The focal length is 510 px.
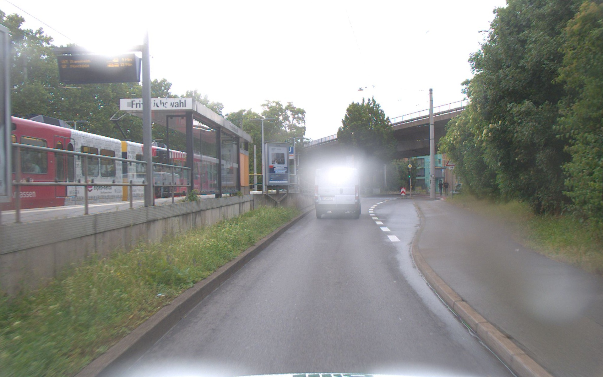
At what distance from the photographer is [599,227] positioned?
30.8 feet

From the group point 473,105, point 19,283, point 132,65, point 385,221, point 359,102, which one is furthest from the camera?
point 359,102

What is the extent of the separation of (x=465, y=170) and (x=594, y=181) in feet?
74.5

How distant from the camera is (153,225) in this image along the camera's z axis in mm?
10324

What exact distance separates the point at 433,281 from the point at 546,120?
627cm

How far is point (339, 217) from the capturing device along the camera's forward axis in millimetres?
23517

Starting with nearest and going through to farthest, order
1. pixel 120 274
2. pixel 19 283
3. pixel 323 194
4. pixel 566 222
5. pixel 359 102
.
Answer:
pixel 19 283
pixel 120 274
pixel 566 222
pixel 323 194
pixel 359 102

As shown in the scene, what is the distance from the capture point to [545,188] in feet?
47.6

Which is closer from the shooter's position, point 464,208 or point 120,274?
point 120,274

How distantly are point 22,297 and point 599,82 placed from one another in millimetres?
8138

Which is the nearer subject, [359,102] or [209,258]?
[209,258]

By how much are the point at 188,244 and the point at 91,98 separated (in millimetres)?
46135

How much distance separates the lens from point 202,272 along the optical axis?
7.61 metres

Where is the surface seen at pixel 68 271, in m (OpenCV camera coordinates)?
(-3.11, 1.07, 6.62)

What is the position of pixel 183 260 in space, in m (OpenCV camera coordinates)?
(-1.93, 1.12, 7.99)

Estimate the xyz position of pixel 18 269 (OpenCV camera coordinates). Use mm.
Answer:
(-3149, 872, 5534)

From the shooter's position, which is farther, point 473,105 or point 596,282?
point 473,105

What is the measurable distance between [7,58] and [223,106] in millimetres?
68030

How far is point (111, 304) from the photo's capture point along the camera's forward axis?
5452mm

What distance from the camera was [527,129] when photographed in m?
13.0

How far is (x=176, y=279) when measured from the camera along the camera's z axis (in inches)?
271

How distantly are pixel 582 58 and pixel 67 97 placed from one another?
49011mm

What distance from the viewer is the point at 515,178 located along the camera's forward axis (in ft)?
50.6
